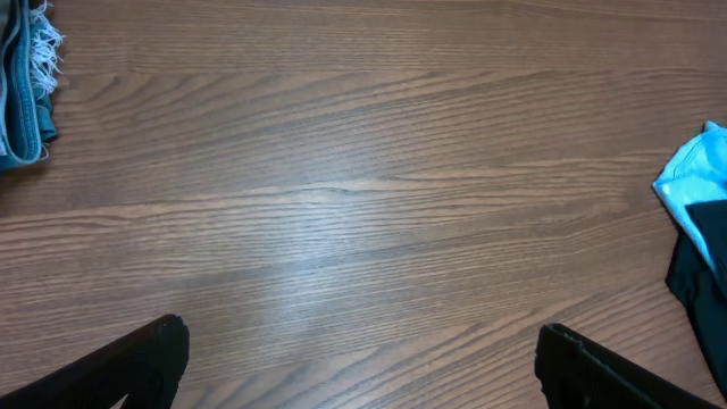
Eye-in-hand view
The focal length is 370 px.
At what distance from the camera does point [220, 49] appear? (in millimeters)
367 millimeters
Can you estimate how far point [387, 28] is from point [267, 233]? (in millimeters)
270 millimeters
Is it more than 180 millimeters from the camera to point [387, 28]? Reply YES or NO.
YES
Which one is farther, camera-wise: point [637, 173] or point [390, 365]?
Point [637, 173]
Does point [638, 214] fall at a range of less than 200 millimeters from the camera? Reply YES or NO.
NO
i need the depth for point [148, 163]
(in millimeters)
328 millimeters
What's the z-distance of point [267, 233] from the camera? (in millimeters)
343 millimeters
